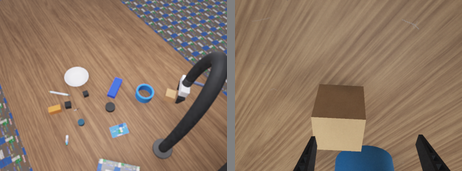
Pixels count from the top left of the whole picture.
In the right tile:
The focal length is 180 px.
Guess how far the cube near (339, 117) is from the lens.
Answer:
Approximately 16.1 cm
Guess how far the spot at (419, 107) is from the lens.
Answer:
Approximately 21.8 cm
Guess how far the spot at (374, 121) is from the lens.
Answer:
Approximately 23.5 cm
Guess how far the spot at (448, 1) is from the lens.
Answer:
Approximately 14.6 cm
Guess how far the spot at (269, 56) is from the lens.
Answer:
Approximately 18.0 cm
